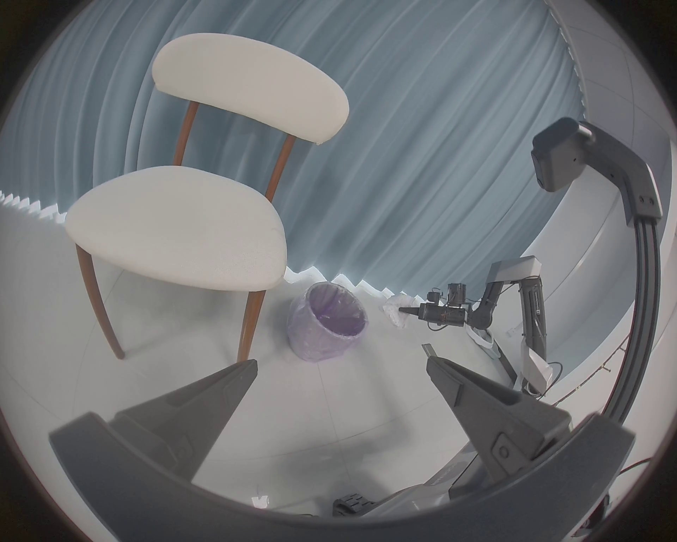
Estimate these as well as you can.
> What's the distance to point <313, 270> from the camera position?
About 106.5 centimetres.
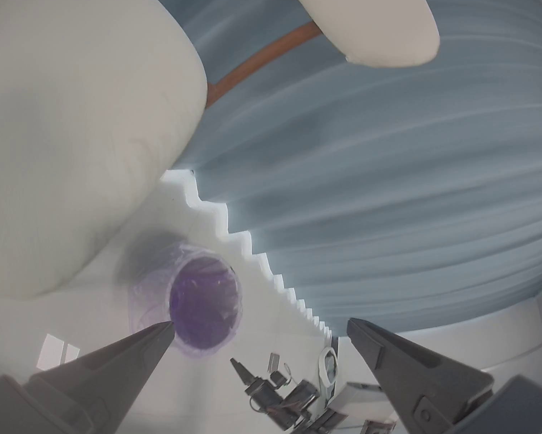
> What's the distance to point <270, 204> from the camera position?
About 72.7 centimetres.
